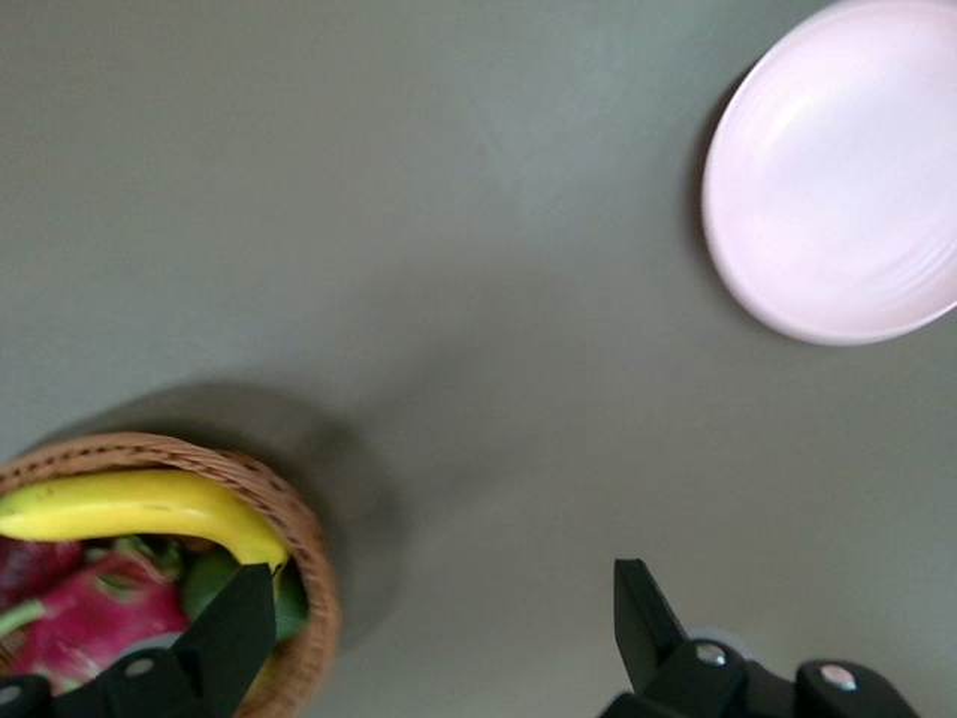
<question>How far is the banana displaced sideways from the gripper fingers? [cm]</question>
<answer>20.7 cm left</answer>
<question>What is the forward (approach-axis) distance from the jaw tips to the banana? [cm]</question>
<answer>20.7 cm</answer>
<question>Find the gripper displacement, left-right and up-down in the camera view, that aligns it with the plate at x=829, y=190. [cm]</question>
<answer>23.1 cm right, 14.3 cm up</answer>
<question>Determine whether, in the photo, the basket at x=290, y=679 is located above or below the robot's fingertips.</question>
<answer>below</answer>
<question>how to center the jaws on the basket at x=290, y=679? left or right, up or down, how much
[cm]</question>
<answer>12.1 cm left, 19.0 cm down</answer>
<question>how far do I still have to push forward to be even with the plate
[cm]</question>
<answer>21.3 cm</answer>
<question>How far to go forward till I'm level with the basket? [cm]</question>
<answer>21.9 cm</answer>
